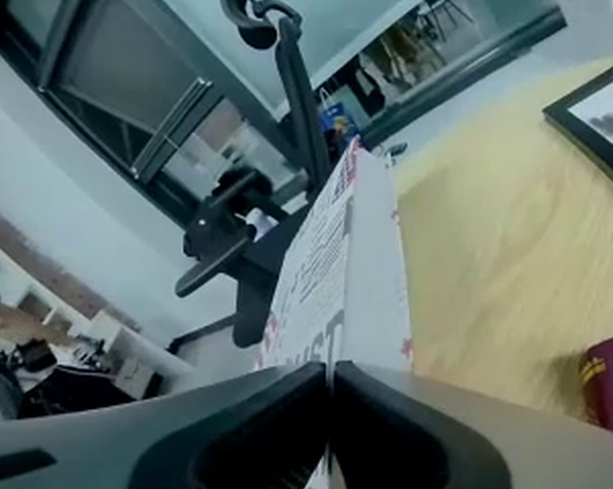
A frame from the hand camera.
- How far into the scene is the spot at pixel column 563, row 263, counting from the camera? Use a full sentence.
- The estimated depth of the spot at pixel column 563, row 263 from the camera is 146 mm.
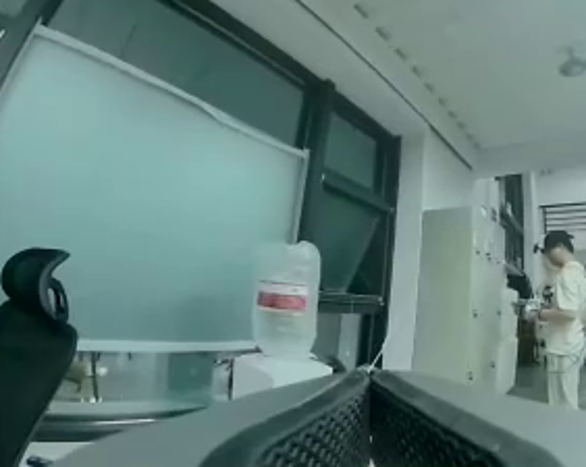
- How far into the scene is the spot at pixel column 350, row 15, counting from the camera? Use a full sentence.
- The estimated depth of the spot at pixel column 350, row 15 from the camera is 1687 mm.
